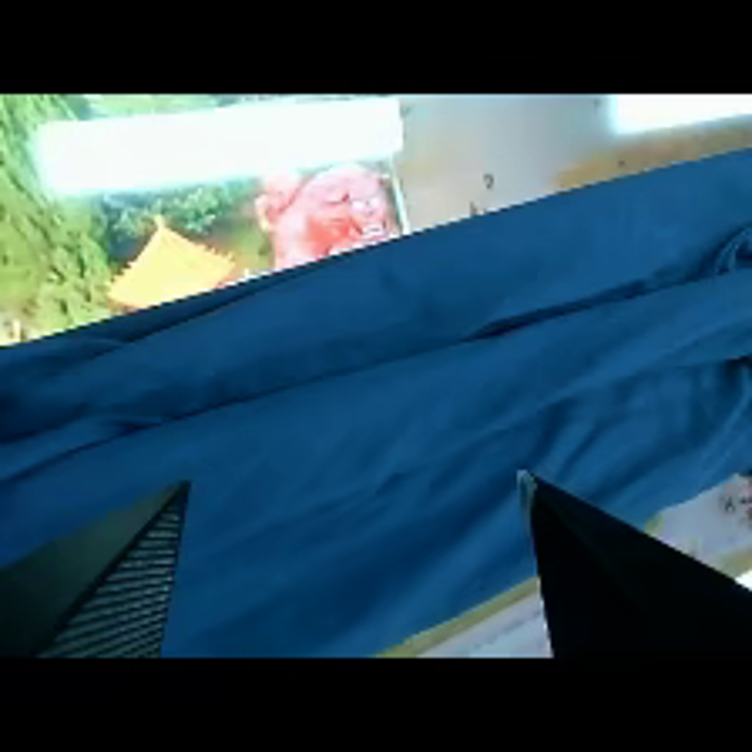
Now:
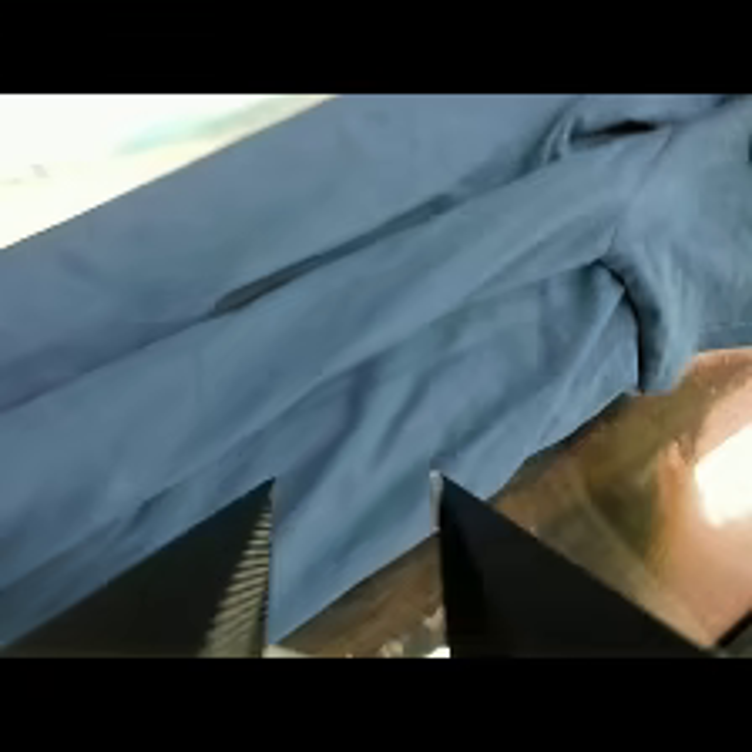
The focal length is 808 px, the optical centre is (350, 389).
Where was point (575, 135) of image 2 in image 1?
[739, 255]
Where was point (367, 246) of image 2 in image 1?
[585, 310]
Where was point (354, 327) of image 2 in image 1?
[571, 370]
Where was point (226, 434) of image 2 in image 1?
[468, 434]
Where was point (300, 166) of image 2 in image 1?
[551, 236]
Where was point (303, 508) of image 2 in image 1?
[498, 510]
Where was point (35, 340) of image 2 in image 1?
[352, 329]
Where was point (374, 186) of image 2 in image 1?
[597, 264]
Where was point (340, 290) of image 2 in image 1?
[566, 339]
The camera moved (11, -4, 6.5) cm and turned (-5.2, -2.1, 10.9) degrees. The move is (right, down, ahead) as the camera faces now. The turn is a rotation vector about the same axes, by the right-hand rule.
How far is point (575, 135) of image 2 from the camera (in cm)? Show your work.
Same point in image 1: (739, 255)
Lens distortion: small
Corrected for the turn = (739, 255) rotated by (5.2, 2.1, -10.9) degrees = (745, 98)
Parallax in x = 745 - 575 = 170 px
Pixels from centre = 745 - 350 = 395 px
Depth = (focal length * move right - pixels from centre * move ahead) / parallax = (808 * 11 - 395 * 6.5) / 170 = (8888 - 2567.5) / 170 = 6320.5 / 170 = 37.2 cm
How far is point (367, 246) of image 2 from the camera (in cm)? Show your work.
Same point in image 1: (585, 310)
Lens distortion: small
Corrected for the turn = (585, 310) rotated by (5.2, 2.1, -10.9) degrees = (594, 187)
Parallax in x = 594 - 367 = 227 px
Pixels from centre = 594 - 350 = 244 px
Depth = (focal length * move right - pixels from centre * move ahead) / parallax = (808 * 11 - 244 * 6.5) / 227 = (8888 - 1586) / 227 = 7302 / 227 = 32.2 cm
